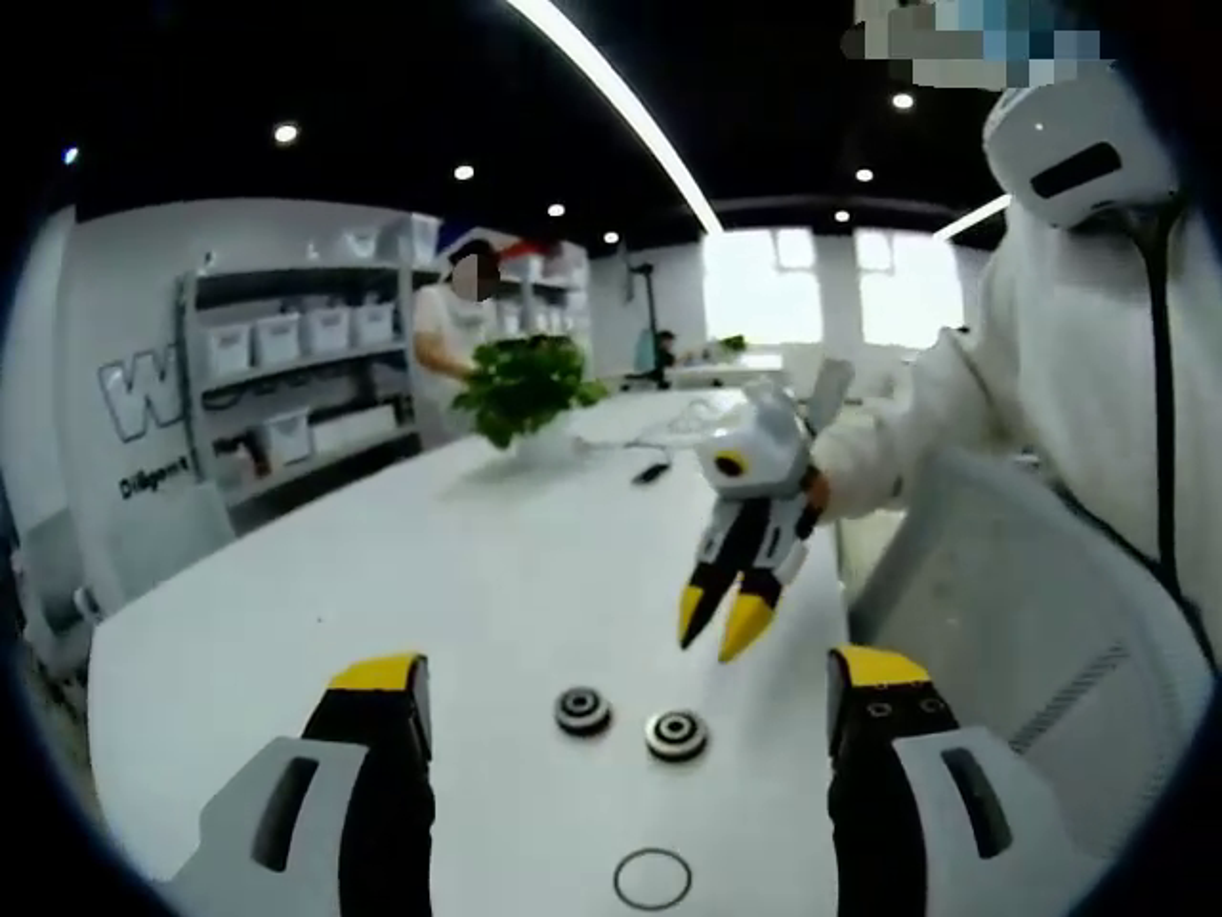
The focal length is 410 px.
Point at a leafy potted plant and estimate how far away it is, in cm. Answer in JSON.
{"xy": [527, 383], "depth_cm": 84.2}
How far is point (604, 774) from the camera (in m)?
0.219
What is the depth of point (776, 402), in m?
0.266
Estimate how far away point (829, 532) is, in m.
0.505
